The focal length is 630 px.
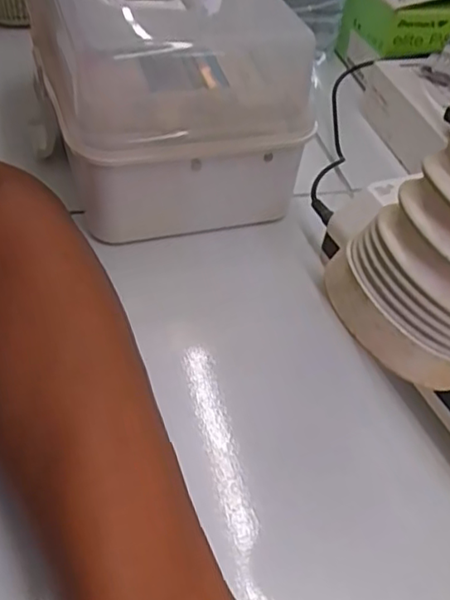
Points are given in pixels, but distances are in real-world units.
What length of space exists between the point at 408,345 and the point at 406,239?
1.30 inches

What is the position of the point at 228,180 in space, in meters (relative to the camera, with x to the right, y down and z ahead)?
(0.002, -0.074, 0.390)

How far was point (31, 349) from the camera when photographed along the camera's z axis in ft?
0.852

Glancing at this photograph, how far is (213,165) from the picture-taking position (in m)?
0.378

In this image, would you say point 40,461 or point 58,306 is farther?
point 58,306

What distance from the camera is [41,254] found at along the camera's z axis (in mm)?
285

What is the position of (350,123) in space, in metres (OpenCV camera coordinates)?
(0.118, -0.165, 0.591)

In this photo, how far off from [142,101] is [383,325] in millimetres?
218

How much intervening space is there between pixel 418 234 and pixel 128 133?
21.2 centimetres

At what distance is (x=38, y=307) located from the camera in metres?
0.268

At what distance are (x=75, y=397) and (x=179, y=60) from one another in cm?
20.4

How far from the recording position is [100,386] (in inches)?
10.04

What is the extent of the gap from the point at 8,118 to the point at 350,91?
0.332m

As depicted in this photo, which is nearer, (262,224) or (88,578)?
(88,578)

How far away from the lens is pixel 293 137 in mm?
386

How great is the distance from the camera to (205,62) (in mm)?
352

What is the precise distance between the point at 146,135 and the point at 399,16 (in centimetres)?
28.7

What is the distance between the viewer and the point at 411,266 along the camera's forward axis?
19.5 centimetres

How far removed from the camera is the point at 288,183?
0.421 meters

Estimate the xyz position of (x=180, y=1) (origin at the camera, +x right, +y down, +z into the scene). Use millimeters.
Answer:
(-27, -177, 370)

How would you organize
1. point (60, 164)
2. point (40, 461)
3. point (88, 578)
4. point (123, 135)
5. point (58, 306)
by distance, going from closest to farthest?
point (88, 578), point (40, 461), point (58, 306), point (123, 135), point (60, 164)

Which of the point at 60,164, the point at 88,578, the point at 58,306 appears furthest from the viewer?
the point at 60,164

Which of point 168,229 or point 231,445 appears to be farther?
point 168,229
